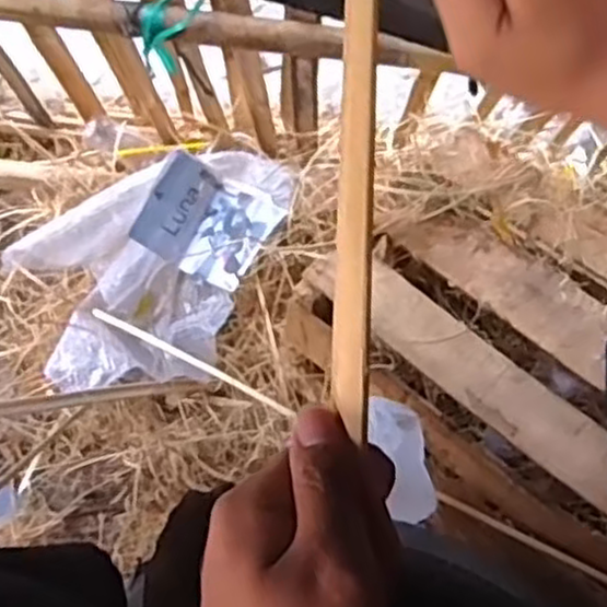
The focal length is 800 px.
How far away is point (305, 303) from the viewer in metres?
0.885

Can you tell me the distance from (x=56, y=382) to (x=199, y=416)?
208 mm

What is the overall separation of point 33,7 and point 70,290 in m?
0.403

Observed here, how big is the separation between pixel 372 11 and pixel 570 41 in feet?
0.251

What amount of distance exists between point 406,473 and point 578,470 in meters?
0.171

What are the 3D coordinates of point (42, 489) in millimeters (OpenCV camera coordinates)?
(-356, 254, 1096)

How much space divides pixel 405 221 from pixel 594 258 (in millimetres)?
213

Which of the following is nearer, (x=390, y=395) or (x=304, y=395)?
(x=390, y=395)

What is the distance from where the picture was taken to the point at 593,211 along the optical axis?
0.917 m

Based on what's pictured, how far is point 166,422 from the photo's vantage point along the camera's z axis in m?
1.107

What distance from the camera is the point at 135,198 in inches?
45.95

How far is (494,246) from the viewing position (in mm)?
895

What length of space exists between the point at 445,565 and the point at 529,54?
53.3 cm

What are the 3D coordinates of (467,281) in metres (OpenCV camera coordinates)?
(0.183, -0.024, 0.886)

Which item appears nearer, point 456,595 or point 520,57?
point 520,57

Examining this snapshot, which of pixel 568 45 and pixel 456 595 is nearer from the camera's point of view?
pixel 568 45

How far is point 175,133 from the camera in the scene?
1229 millimetres

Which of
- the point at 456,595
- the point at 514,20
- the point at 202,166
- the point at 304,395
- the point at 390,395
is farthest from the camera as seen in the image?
the point at 202,166

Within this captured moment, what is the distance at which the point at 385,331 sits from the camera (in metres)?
0.865

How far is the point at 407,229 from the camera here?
35.05 inches

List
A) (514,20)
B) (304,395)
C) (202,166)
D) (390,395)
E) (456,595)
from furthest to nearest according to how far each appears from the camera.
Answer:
(202,166) > (304,395) > (390,395) > (456,595) > (514,20)

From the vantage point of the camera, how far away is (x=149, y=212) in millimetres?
1103

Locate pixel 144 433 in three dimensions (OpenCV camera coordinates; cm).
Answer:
(-21.7, 18.0, 110.2)
